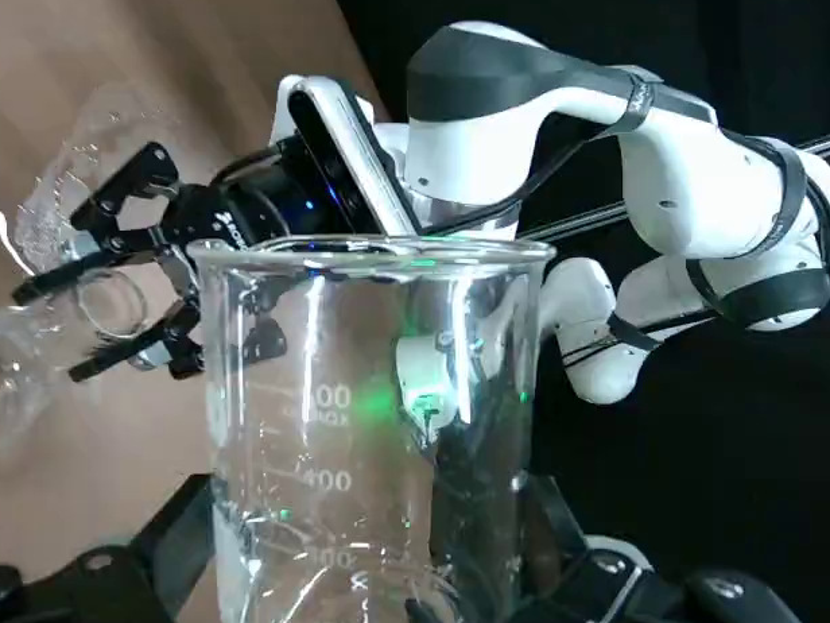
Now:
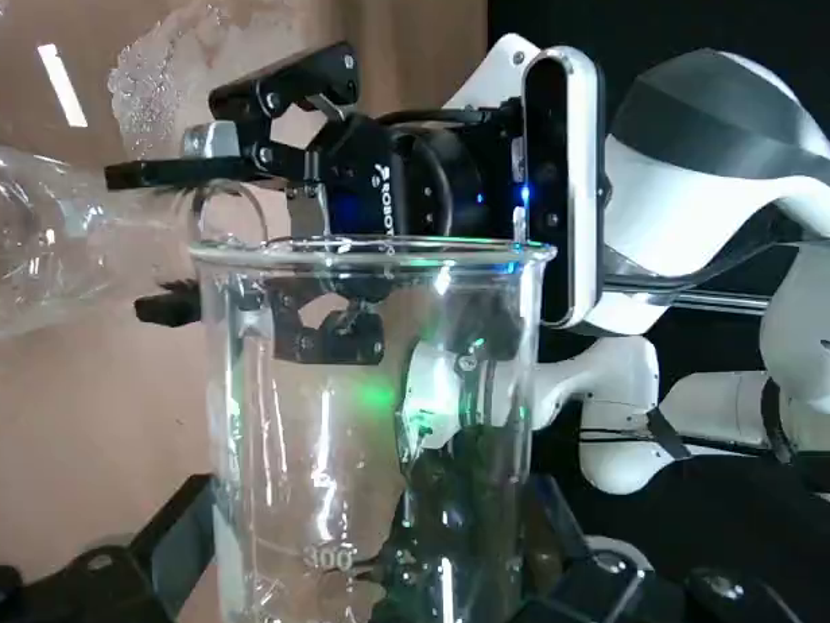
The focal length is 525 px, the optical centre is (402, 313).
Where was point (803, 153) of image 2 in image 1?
[544, 74]
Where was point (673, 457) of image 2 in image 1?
[645, 350]
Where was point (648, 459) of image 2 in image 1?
[625, 359]
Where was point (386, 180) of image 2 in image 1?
[229, 222]
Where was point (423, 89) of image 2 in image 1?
hidden
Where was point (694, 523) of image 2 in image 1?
[697, 400]
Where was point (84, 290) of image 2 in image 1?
[59, 395]
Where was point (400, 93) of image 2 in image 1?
hidden
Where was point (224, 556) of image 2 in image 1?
moved
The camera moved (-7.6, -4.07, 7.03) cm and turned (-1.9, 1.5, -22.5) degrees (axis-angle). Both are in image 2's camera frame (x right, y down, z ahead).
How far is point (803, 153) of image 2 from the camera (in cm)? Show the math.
In image 1: (544, 74)
Lens distortion: small
Without the rotation = (544, 74) rotated by (1.9, -1.5, 22.5) degrees = (616, 126)
Parallax in x = 616 - 803 = -187 px
Pixels from centre = 616 - 402 = 214 px
Depth = (focal length * move right - pixels from centre * move ahead) / parallax = (525 * (-7.6) - 214 * 7.03) / (-187) = (-3990 - 1504.42) / (-187) = -5494.42 / (-187) = 29.4 cm
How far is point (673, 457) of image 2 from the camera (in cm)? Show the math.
In image 1: (645, 350)
Lens distortion: small
Without the rotation = (645, 350) rotated by (1.9, -1.5, 22.5) degrees = (599, 419)
Parallax in x = 599 - 673 = -74 px
Pixels from centre = 599 - 402 = 197 px
Depth = (focal length * move right - pixels from centre * move ahead) / parallax = (525 * (-7.6) - 197 * 7.03) / (-74) = (-3990 - 1384.91) / (-74) = -5374.91 / (-74) = 72.6 cm
